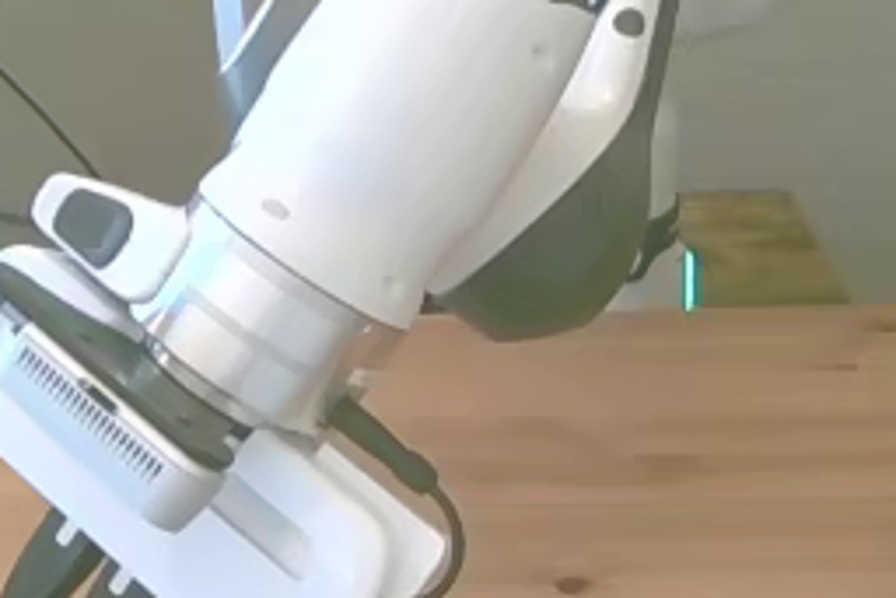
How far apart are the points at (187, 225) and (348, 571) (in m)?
0.124
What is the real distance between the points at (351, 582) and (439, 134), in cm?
14.4
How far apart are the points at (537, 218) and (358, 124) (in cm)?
12.1
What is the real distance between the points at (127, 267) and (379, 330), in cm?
8.7
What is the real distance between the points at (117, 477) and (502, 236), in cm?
17.0
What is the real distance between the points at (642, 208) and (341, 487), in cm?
18.0
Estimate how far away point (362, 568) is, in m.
0.439
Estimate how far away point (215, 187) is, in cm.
44.1
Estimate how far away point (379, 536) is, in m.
0.438
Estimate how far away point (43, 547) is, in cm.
49.3
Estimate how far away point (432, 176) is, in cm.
42.2
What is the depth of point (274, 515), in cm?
45.4
